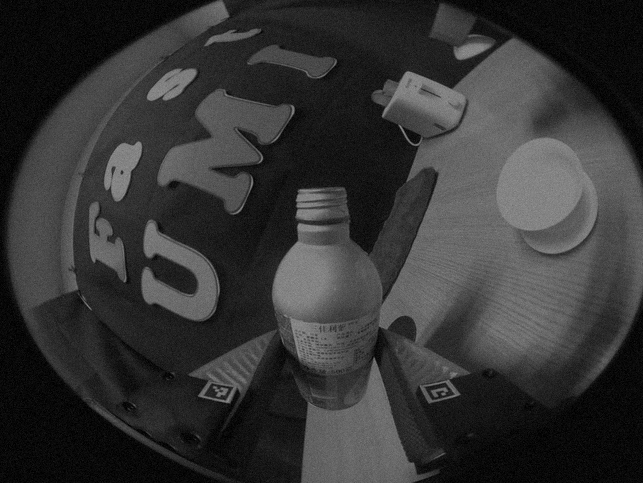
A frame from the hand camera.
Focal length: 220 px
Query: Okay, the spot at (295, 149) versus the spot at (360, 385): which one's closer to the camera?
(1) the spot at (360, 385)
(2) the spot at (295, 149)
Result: 1
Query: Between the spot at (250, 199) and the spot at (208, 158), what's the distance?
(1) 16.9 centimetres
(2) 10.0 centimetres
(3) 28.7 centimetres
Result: 1
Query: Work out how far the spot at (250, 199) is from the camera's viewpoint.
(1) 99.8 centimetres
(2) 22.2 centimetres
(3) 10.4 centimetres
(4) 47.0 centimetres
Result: 4
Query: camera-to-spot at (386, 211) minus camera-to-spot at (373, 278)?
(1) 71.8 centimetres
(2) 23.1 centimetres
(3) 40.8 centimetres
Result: 3
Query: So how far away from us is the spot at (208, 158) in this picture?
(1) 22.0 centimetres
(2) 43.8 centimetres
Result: 2
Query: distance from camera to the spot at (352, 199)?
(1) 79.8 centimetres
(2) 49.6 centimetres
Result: 2
